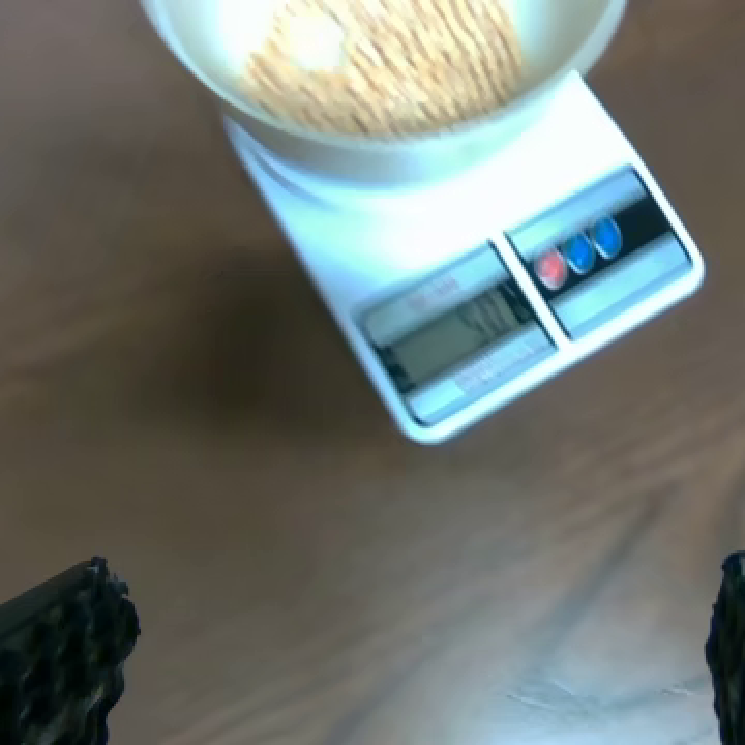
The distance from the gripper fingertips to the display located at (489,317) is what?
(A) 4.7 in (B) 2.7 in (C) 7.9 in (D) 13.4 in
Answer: C
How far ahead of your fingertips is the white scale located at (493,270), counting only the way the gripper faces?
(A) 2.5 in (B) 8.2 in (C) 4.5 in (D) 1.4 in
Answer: B
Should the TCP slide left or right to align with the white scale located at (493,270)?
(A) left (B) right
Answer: B
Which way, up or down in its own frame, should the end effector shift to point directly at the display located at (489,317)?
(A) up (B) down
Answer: B
